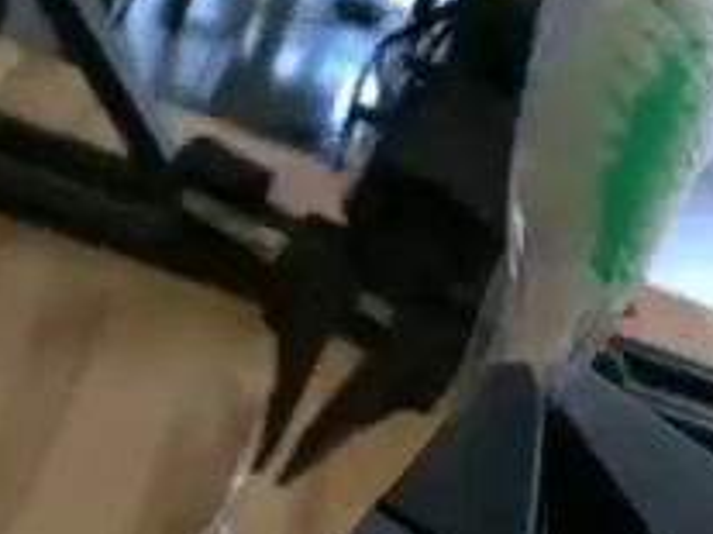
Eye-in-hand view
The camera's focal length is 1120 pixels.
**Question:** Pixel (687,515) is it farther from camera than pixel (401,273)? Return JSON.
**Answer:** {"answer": false}

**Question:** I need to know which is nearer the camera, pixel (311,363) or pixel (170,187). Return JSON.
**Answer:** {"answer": "pixel (311,363)"}

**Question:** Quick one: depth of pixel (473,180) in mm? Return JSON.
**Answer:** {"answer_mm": 397}

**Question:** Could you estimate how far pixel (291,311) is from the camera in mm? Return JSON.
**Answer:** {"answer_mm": 420}

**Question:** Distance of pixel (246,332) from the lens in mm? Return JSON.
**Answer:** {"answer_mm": 628}

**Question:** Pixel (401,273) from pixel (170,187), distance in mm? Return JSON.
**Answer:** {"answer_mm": 254}

